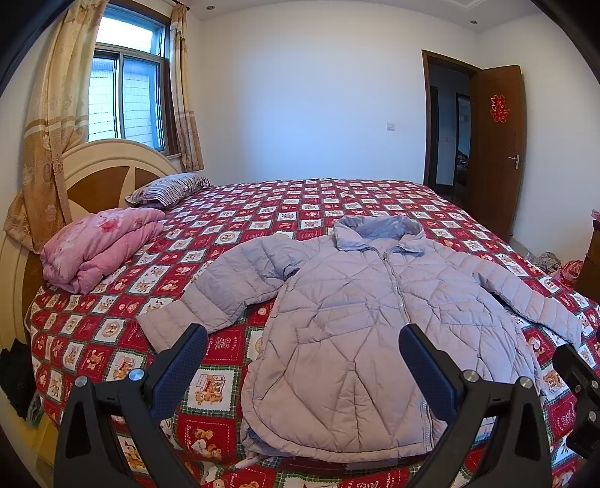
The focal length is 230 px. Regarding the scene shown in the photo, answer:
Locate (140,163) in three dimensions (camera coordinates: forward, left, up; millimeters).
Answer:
(1214, 1130, 664)

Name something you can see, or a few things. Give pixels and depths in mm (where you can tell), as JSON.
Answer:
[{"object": "headboard", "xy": [109, 169]}, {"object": "open brown door", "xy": [495, 146]}, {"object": "pale lilac quilted jacket", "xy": [356, 330], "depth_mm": 353}, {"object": "red patterned bedspread", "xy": [263, 210], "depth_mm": 1022}, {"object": "striped pillow", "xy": [169, 190], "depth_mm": 1205}, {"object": "folded pink quilt", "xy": [98, 244]}]

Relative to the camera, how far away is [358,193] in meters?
1.217

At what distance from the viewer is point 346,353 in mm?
317

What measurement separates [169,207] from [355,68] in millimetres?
2215

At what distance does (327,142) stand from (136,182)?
1.827m

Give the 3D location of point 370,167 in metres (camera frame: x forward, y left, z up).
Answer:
(2.306, -0.743, 0.990)

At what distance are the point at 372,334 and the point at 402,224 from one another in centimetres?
43.9

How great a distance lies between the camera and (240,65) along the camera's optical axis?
1.684m

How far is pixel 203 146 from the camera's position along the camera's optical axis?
2081 mm

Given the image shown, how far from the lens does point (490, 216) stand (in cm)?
204.2

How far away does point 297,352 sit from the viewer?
331mm

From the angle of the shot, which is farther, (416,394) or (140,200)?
(140,200)

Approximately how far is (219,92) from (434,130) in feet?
11.947

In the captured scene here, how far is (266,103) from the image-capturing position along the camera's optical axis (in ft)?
6.367

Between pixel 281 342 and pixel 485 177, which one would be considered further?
pixel 485 177

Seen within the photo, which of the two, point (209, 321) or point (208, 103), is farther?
point (208, 103)

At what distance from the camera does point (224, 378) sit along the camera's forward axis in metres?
0.319
